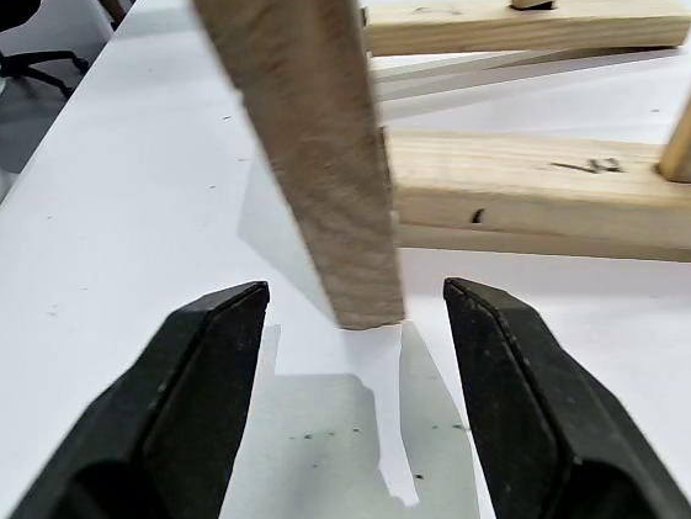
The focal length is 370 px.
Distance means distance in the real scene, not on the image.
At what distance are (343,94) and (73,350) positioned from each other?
136 millimetres

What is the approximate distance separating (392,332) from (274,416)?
0.046 metres

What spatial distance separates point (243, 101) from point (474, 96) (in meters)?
0.186

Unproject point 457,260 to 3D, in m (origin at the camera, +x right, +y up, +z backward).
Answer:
(0.042, -0.001, -0.140)

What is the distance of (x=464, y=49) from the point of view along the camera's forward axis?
8.78 inches

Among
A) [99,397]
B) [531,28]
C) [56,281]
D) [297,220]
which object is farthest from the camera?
[531,28]

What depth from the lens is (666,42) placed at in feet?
0.741

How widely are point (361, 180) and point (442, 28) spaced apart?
182 mm

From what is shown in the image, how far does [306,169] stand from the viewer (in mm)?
80

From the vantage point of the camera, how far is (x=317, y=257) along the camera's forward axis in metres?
0.100

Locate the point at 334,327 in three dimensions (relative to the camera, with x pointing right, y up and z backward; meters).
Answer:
(-0.004, -0.024, -0.131)

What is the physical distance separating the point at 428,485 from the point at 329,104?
0.097 m

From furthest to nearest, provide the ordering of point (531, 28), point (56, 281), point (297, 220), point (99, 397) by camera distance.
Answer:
1. point (531, 28)
2. point (56, 281)
3. point (297, 220)
4. point (99, 397)

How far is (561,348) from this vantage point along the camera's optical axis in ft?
0.208

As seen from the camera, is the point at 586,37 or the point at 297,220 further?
the point at 586,37

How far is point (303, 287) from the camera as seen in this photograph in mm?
143

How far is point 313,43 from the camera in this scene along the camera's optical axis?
0.063 meters

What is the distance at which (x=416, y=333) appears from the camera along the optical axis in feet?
0.414

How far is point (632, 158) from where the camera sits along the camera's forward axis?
0.414 feet

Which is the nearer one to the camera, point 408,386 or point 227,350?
point 227,350

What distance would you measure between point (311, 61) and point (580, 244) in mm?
114

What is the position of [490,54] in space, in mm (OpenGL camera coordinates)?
(95, 133, -248)

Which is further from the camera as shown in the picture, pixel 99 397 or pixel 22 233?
pixel 22 233
